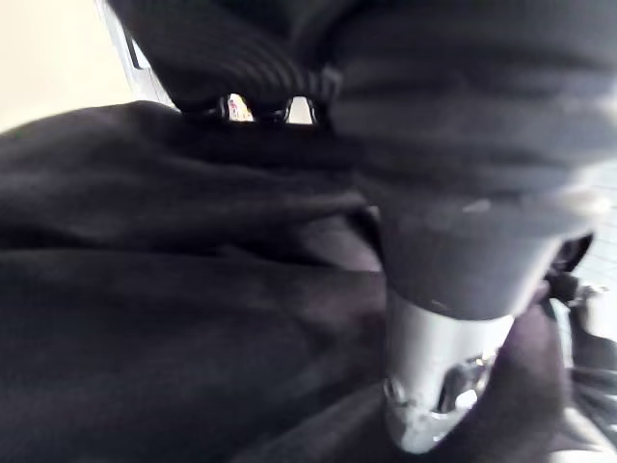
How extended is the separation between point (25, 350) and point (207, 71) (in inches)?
3.18

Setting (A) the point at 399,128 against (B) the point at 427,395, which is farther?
(B) the point at 427,395

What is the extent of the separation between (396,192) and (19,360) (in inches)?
3.82

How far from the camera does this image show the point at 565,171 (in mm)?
45

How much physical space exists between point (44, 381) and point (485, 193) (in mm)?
104

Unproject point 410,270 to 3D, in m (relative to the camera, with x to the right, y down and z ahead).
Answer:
(0.020, 0.006, 0.062)

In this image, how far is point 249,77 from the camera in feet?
0.199

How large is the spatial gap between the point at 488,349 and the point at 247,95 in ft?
0.264

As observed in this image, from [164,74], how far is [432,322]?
0.267 ft

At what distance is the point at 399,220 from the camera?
2.22 inches

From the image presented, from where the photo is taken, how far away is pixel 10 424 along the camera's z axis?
6.5 cm

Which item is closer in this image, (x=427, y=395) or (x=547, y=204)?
(x=547, y=204)

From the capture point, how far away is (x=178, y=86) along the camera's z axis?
0.070 m

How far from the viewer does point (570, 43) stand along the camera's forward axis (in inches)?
1.43

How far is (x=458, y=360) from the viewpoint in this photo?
0.068 meters

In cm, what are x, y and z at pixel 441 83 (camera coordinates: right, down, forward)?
(1.8, -2.3, 4.3)

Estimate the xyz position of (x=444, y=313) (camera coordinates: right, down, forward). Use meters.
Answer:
(0.028, 0.016, 0.063)

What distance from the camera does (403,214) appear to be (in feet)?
0.180

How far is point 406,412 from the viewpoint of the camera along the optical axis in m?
0.076
